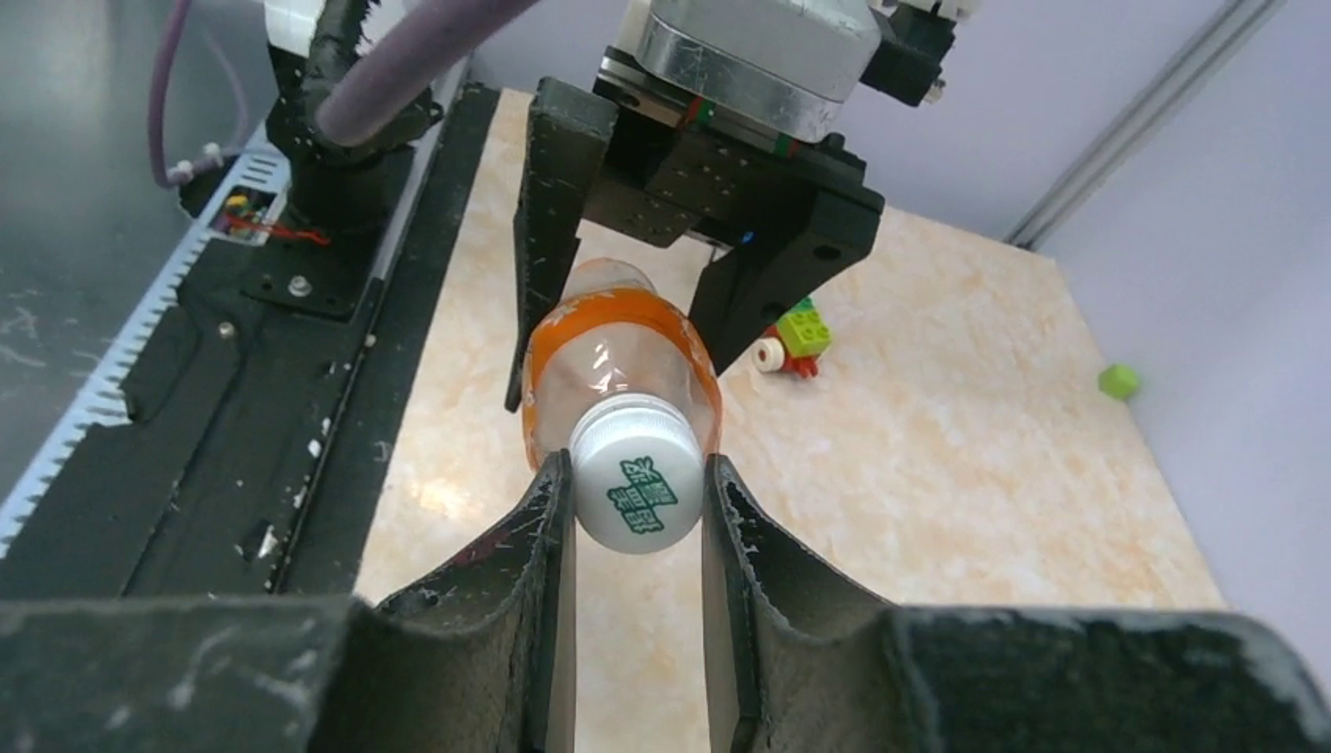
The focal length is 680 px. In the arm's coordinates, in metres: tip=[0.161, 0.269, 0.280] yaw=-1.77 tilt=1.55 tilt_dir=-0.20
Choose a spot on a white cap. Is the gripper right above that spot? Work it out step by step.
White cap: at (636, 491)
Going straight down, the gripper lands at: (647, 474)
Gap right in the image ~ -0.004 m
Gap up in the image ~ -0.008 m
Image right, in the arm's axes = (cos(yaw), sin(yaw)) = (cos(-1.77), sin(-1.77)) = (-0.198, -0.980)
Image up, in the arm's axes = (-sin(yaw), cos(yaw)) = (0.980, -0.198)
Move = gap right * image right + gap up * image up = -0.004 * (-0.198, -0.980) + (-0.008) * (0.980, -0.198) = (-0.007, 0.006) m
Target = tip + move = (0.161, 0.269) + (-0.007, 0.006) = (0.154, 0.275) m
Length of the move = sqrt((-0.007)**2 + 0.006**2) = 0.009 m
Lined up (within 0.02 m)? 0.009 < 0.02, so yes
